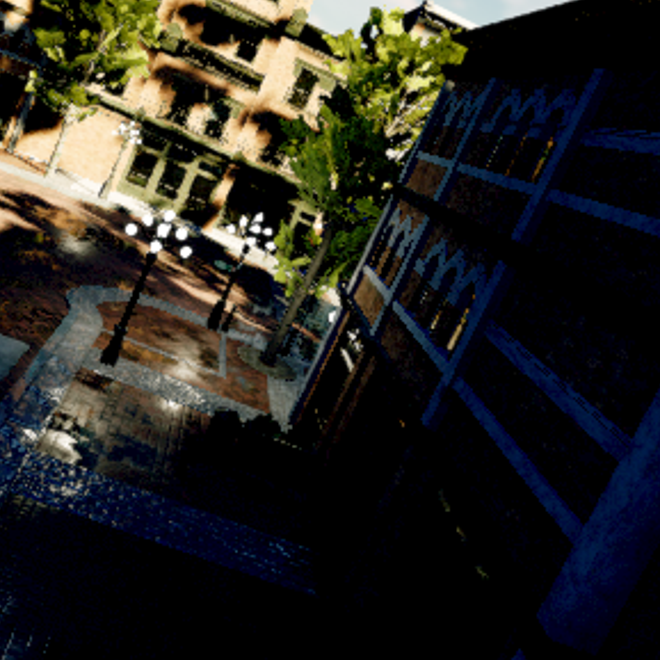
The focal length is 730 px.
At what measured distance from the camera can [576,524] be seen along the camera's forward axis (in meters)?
6.94

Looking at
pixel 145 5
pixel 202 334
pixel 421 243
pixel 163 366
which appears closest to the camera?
pixel 421 243

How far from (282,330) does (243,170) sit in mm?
16286

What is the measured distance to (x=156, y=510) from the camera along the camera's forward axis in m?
12.0

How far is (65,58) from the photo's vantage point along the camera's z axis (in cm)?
2934

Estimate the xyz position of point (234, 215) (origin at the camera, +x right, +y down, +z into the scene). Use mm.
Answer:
(-4933, -5955, 36377)

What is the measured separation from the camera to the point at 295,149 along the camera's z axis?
65.7 ft

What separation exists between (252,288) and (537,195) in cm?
2018

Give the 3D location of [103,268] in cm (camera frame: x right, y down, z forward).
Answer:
(-726, -207, 2291)

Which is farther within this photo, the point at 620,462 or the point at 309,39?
the point at 309,39

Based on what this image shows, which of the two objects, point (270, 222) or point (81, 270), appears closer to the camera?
point (81, 270)

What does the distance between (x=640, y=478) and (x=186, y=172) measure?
31090 millimetres

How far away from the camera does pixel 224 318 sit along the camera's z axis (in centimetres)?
2366

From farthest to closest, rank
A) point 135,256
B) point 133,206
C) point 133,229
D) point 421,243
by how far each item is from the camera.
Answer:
point 133,206, point 135,256, point 133,229, point 421,243

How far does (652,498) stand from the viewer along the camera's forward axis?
6360 mm

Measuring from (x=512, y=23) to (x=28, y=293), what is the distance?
13029mm

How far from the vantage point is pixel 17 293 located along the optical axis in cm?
1778

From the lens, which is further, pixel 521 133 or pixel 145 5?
pixel 145 5

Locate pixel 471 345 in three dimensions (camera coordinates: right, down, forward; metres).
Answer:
(1.89, 0.14, 10.12)

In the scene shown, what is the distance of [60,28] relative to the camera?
3095cm

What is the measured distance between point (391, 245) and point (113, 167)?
64.9 feet

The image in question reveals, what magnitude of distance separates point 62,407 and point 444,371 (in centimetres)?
721

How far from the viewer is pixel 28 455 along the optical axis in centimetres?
1168
